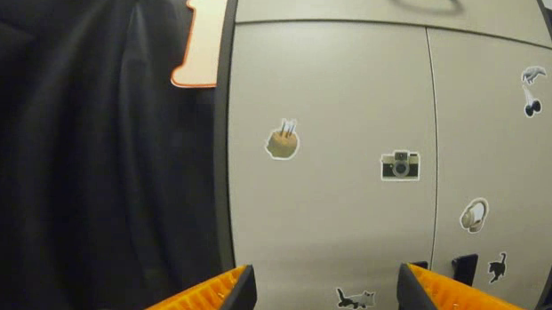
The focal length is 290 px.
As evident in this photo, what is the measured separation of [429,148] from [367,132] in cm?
7.8

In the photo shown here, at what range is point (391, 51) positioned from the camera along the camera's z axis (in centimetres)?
29.7

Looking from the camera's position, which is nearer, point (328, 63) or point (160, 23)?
point (328, 63)

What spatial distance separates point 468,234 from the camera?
0.284 meters

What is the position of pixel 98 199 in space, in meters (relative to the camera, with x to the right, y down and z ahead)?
(-0.444, 0.125, 0.595)

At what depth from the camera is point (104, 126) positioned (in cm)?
62.8

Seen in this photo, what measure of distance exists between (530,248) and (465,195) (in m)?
0.173

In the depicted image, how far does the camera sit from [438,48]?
0.947 ft

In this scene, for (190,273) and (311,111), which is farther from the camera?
(190,273)

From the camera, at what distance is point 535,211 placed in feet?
0.879

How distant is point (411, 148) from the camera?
29.4 centimetres

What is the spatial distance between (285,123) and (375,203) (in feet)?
0.471

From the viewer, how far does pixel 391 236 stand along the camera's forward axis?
0.978ft

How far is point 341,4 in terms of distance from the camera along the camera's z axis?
315mm

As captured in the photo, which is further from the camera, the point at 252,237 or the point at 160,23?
the point at 160,23

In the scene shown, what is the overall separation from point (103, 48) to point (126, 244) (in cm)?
58.1

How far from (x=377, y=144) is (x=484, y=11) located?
11.68 inches

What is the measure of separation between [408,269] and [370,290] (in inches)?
8.66

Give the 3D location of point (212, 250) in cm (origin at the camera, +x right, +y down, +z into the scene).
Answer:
(-17.8, 28.9, 71.8)

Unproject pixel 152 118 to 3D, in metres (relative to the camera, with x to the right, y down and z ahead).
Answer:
(-0.329, -0.103, 0.695)

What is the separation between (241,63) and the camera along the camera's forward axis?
32.2cm
